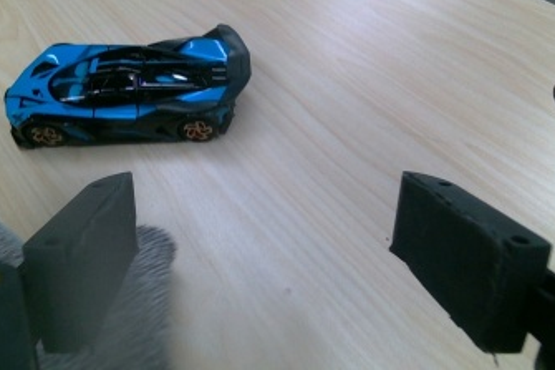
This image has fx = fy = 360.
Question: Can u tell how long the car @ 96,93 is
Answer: Around 14.3 cm, longest side.

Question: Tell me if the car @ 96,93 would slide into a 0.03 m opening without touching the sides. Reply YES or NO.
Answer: NO.

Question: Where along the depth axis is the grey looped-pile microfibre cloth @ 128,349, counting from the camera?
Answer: Depth: 14.5 cm.

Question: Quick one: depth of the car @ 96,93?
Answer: The depth is 20.1 cm.

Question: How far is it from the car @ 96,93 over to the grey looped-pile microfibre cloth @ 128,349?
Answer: Looks like 13.2 cm.

